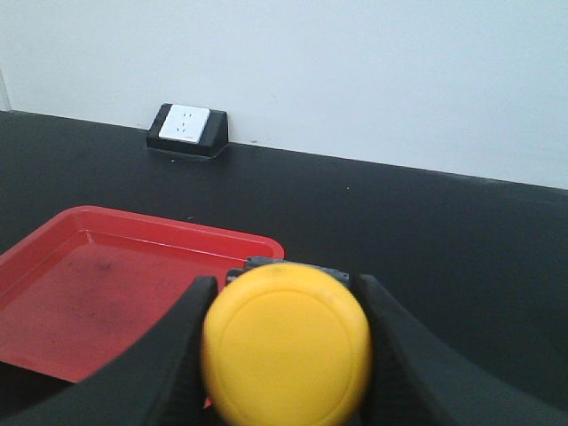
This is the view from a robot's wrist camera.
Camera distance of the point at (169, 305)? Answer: 524 mm
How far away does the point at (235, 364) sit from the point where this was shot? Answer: 94 mm
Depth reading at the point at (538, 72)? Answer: 749 mm
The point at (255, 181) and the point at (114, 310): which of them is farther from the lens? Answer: The point at (255, 181)
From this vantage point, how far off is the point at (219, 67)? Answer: 895 mm
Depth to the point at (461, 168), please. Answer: 863 mm
